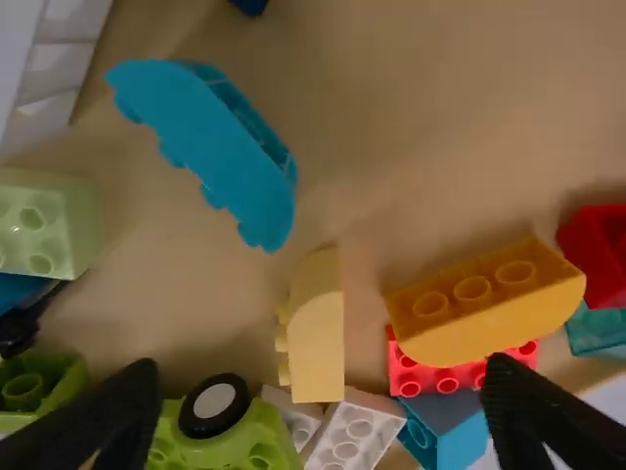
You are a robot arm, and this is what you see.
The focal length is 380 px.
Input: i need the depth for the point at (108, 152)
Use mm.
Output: 135 millimetres
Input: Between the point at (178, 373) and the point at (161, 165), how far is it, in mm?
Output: 98 millimetres
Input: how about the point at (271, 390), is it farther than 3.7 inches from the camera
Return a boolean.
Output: true
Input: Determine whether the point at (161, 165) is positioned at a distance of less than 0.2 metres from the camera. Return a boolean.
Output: true
